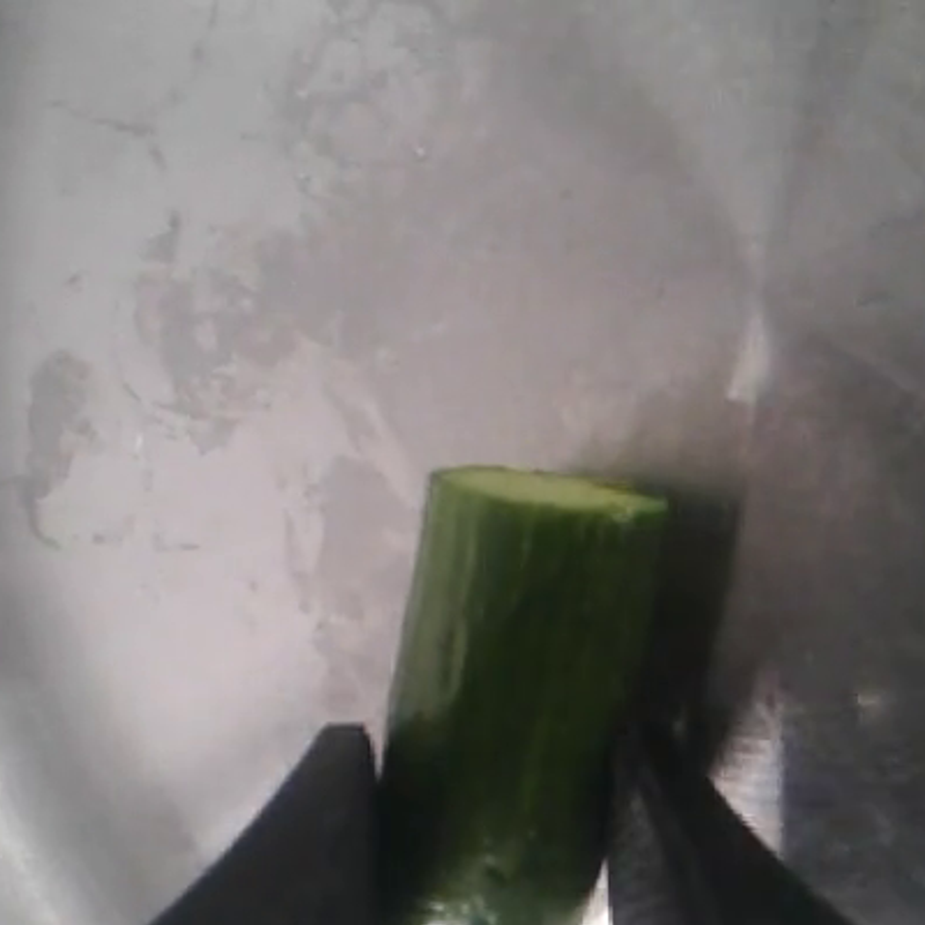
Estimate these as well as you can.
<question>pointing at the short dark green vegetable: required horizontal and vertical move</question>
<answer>right: 0.002 metres, then up: 0.014 metres</answer>
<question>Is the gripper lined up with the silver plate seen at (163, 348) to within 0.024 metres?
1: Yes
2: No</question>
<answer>2: No</answer>
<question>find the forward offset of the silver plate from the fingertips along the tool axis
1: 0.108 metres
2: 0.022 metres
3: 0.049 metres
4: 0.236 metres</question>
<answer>3: 0.049 metres</answer>
